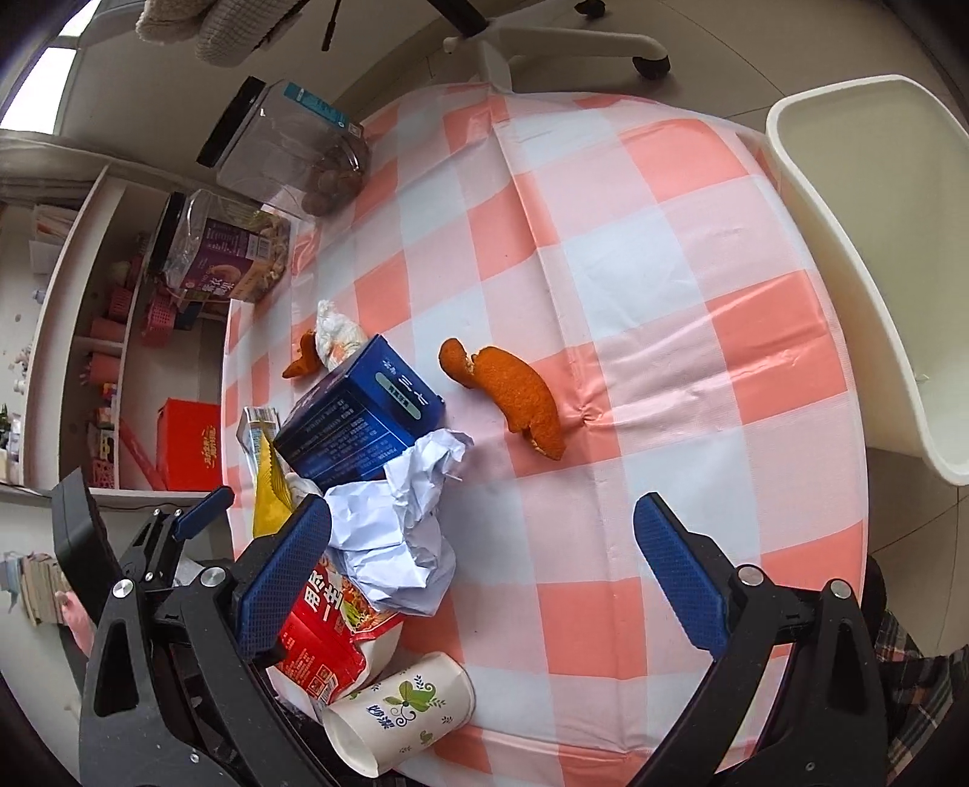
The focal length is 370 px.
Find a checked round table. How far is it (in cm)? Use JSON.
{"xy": [636, 255], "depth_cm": 15.9}
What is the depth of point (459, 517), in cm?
20.1
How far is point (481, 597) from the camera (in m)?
0.19
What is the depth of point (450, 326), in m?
0.22
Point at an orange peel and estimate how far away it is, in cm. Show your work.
Position in the image: (515, 394)
Endpoints: (497, 405), (532, 367)
Size in the image = sqrt((532 - 497)**2 + (405 - 367)**2) = 52 px
Actual size ~ 2.4 cm
Distance = focal length * actual size / size in the image = 370 * 2.4 / 52 = 17.1 cm
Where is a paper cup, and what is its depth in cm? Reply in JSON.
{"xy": [400, 709], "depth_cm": 14.7}
